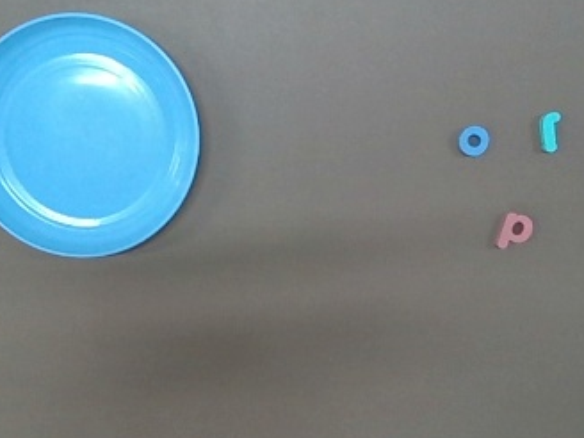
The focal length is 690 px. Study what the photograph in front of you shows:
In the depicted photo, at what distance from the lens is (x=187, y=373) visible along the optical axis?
2.007 feet

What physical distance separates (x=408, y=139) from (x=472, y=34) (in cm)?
9.9

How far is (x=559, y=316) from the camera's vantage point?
2.054ft

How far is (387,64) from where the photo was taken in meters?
0.58

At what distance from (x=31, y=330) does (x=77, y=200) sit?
12.7cm

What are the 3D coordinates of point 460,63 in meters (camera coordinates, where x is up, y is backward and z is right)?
(0.129, -0.581, 0.138)

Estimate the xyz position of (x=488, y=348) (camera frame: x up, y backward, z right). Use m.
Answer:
(-0.114, -0.627, 0.173)

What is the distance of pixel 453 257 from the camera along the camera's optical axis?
610mm

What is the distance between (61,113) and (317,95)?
0.701 feet

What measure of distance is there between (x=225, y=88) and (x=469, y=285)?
0.889 ft

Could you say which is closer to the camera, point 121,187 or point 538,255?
point 121,187

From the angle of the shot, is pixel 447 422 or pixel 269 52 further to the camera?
pixel 447 422

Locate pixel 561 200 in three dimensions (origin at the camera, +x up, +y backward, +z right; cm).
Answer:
(1.6, -60.7, 22.9)

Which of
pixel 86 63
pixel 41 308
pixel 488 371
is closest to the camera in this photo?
pixel 86 63

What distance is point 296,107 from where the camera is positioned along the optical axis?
0.58m

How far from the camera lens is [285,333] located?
61.1cm

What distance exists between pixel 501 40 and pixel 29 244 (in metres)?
0.43

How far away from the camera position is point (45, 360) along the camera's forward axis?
0.60 m

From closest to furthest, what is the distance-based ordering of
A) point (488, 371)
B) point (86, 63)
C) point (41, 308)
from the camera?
point (86, 63), point (41, 308), point (488, 371)

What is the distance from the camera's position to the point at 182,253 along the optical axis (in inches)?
23.33

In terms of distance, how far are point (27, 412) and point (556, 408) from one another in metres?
0.48

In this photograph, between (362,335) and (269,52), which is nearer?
(269,52)

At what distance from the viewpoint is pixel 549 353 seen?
63.2 cm
